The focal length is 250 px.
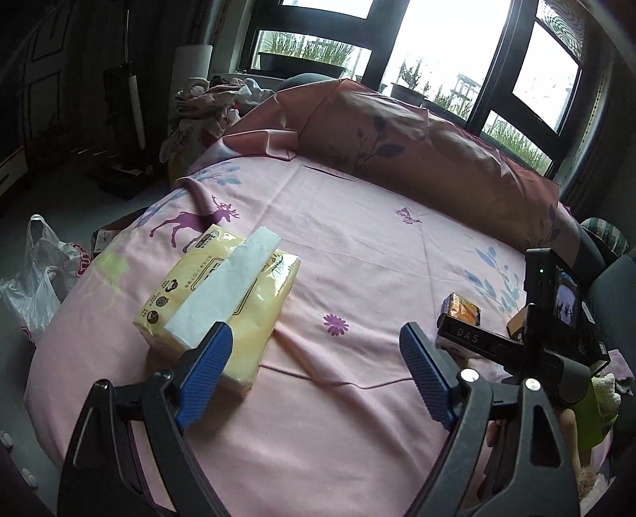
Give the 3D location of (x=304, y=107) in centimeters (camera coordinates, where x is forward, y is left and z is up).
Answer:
(48.1, 3.2, 35.1)

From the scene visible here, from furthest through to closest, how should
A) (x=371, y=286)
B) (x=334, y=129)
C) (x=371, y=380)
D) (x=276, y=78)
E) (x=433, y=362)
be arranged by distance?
(x=276, y=78), (x=334, y=129), (x=371, y=286), (x=371, y=380), (x=433, y=362)

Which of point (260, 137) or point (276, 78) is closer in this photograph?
point (260, 137)

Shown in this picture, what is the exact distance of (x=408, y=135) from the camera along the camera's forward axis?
19.00 inches

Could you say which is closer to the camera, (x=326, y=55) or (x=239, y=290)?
(x=239, y=290)

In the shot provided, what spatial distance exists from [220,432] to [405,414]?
0.500 feet

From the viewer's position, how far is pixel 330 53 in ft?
2.91

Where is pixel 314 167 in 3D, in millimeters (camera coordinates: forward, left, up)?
(468, 9, 187)

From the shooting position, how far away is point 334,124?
1.644ft

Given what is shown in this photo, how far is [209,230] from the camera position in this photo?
0.650 feet

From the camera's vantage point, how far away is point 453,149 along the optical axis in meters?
0.48

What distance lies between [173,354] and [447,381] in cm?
15.6

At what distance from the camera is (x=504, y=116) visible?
82.2 cm

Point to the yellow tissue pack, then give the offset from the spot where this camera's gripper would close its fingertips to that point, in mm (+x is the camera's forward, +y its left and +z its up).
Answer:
(264, 302), offset (36, 38, 5)

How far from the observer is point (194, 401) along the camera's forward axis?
6.8 centimetres

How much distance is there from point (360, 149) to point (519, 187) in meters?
0.47

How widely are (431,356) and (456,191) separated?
0.55 metres

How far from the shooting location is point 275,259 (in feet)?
0.65
